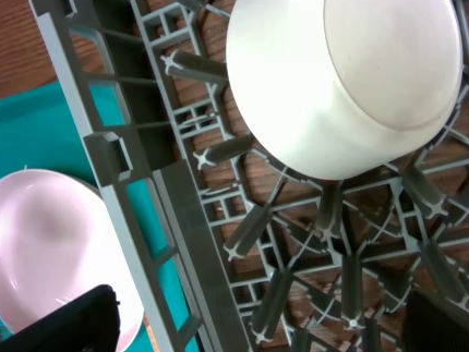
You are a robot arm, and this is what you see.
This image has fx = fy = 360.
Is the grey plastic dish rack at column 95, row 12 further left than the gripper is? Reply YES or NO.
Answer: YES.
Is the white bowl at column 345, row 50 further left than the gripper is? Reply YES or NO.
Answer: NO.
Robot, how far up or down in your own frame do you need to shift to line up with the grey plastic dish rack at column 95, row 12? Report lengths in m. No need to be exact.
Answer: up 0.07
What's the remaining forward stroke to the white bowl at column 345, row 50? Report lengths in m. No need to be exact. Number only.
Answer: 0.07
